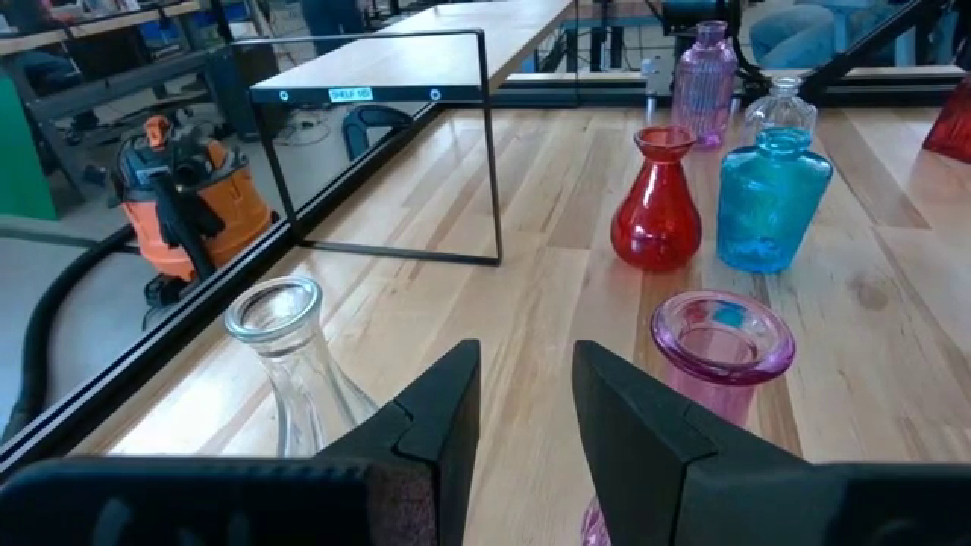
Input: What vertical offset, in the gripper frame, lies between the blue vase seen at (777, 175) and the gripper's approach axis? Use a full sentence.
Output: The TCP, moving up or down in the tool frame to center on the blue vase seen at (777, 175), needs to go 8 millimeters up.
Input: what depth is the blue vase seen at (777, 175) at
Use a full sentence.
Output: In this image, the depth of the blue vase seen at (777, 175) is roughly 331 millimeters.
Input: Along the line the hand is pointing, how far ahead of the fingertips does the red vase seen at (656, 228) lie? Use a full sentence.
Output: Ignoring sideways offset, the red vase seen at (656, 228) is ahead of the fingertips along the tool axis by 260 millimeters.
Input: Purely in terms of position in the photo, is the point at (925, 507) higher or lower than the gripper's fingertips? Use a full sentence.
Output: In the photo, the point at (925, 507) appears lower than the gripper's fingertips.
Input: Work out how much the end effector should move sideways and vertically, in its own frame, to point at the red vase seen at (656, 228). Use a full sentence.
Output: To line the gripper up with the red vase seen at (656, 228) in its own frame, it should move 114 millimeters to the right and 35 millimeters down.
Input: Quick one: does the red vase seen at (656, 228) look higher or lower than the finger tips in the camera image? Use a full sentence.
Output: The red vase seen at (656, 228) is higher in the camera image.
